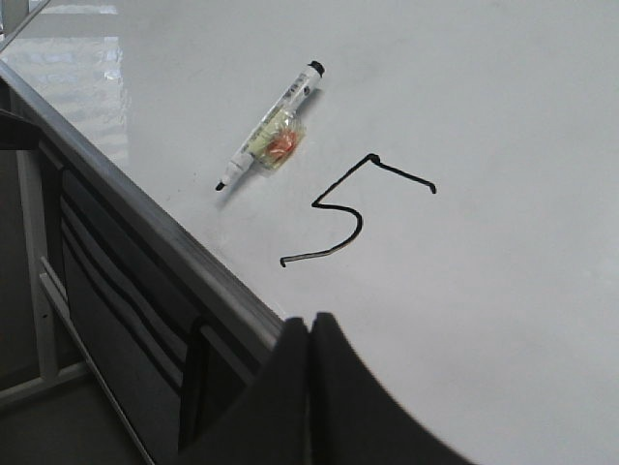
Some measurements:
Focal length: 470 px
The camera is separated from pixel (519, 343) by 0.254 m.
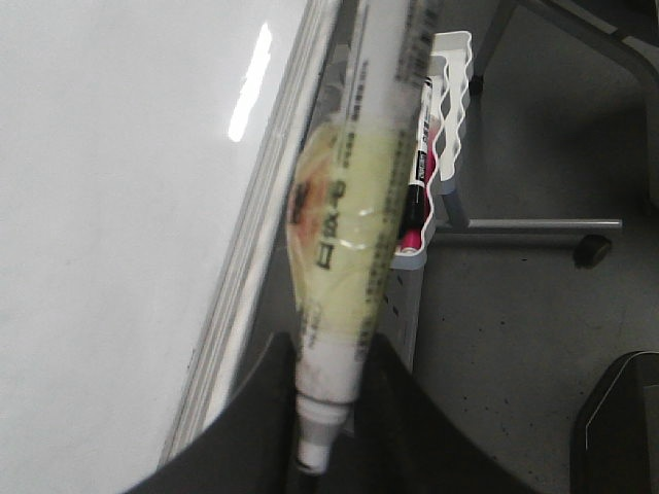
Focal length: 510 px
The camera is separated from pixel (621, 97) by 1.196 m.
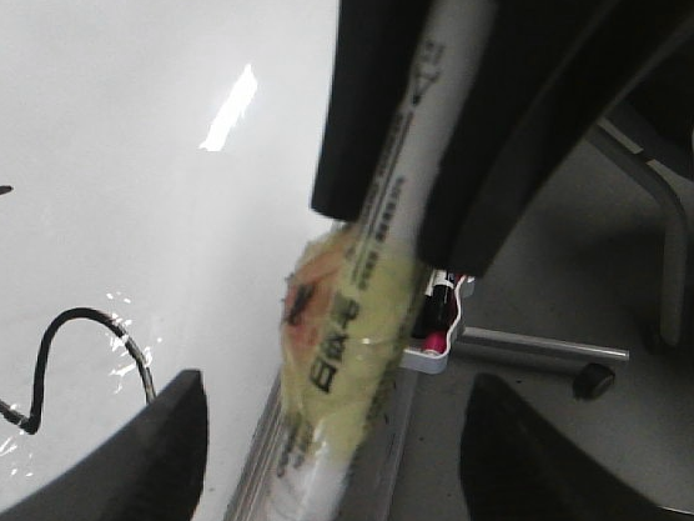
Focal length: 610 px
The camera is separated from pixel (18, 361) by 0.218 m.
